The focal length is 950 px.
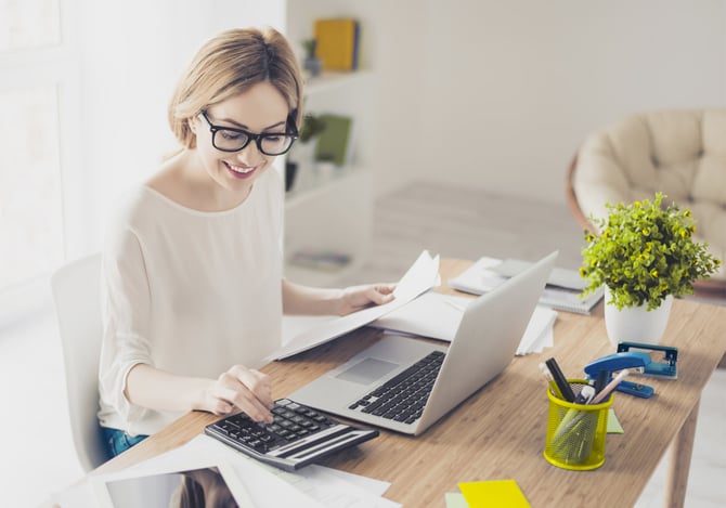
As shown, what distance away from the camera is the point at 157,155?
3.42 meters

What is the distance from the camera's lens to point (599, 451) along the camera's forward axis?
52.5 inches

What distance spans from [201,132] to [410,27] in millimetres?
3981

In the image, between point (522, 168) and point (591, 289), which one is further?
point (522, 168)

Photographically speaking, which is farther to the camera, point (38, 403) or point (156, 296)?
point (38, 403)

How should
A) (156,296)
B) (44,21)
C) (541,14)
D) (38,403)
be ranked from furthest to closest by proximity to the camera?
(541,14), (44,21), (38,403), (156,296)

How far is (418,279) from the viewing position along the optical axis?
5.37 ft

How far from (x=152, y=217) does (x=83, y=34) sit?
2.06m

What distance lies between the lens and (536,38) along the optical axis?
17.5 ft

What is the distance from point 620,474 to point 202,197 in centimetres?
87

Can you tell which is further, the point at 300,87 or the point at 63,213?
the point at 63,213

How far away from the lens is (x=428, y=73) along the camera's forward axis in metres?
5.66

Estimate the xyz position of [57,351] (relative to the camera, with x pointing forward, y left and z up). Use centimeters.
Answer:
(327, 105, -34)

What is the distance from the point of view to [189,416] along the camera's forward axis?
140 centimetres

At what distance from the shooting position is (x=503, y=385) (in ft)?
5.21

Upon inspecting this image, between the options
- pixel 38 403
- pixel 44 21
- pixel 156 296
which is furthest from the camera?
pixel 44 21

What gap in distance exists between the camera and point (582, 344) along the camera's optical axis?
175 centimetres

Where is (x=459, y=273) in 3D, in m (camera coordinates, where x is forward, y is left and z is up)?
(2.09, -0.21, -0.04)

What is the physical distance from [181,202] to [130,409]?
1.23 feet

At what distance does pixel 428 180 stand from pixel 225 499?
15.6 feet

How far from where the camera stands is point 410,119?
18.5 ft

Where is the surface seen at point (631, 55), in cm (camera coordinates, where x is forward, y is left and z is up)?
(514, -146, 108)

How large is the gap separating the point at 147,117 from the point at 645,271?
7.19 feet
